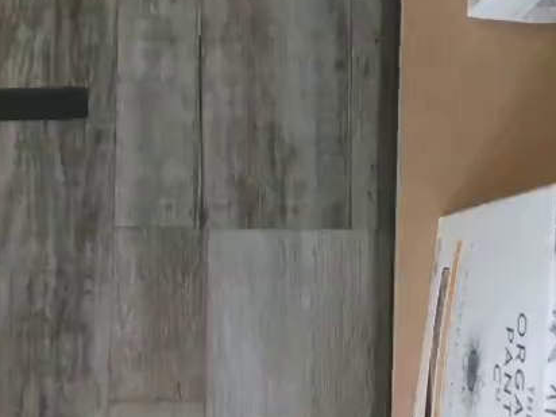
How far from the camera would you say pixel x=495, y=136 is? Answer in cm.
39.0
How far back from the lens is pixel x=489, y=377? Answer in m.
0.251
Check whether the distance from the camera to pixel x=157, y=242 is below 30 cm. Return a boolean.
False
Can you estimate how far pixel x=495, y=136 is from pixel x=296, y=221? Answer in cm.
12.7
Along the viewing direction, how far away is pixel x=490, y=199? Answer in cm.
38.8
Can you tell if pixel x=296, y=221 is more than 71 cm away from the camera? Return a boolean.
False
